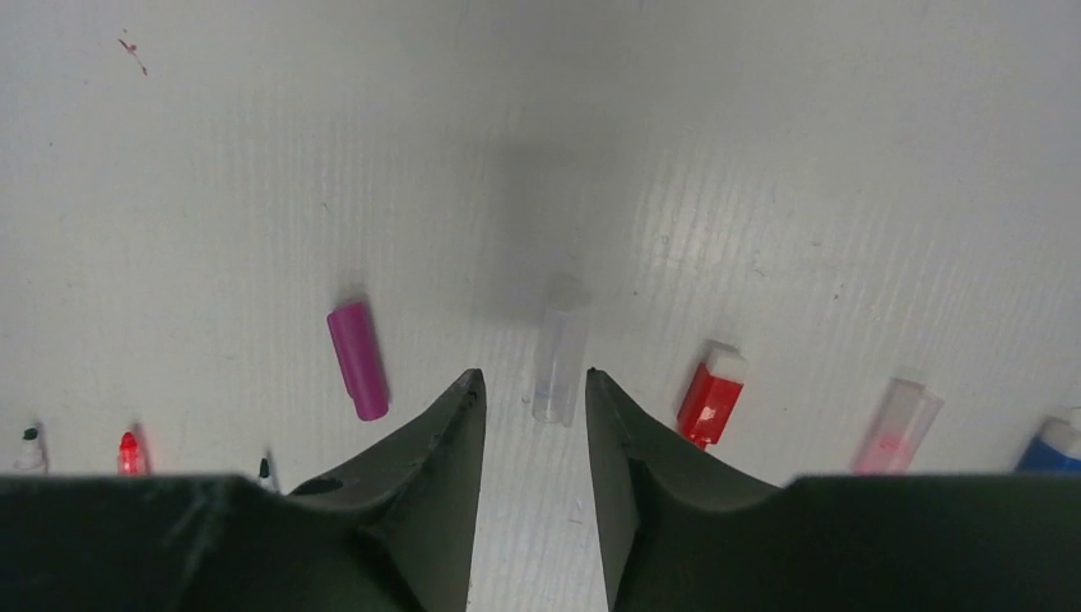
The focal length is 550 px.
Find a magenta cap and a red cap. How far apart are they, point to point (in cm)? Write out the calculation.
Magenta cap: pixel (358, 360), depth: about 18.6 cm
Red cap: pixel (711, 395), depth: about 18.1 cm
Difference in the image plane: about 11.9 cm
Depth difference = 18.6 - 18.1 = 0.5 cm
Total distance = sqrt(difference in the image plane^2 + depth difference^2) = sqrt(11.9^2 + 0.5^2) = 11.9 cm
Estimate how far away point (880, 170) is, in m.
0.17
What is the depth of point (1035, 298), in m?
0.18
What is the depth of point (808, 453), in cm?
19.7
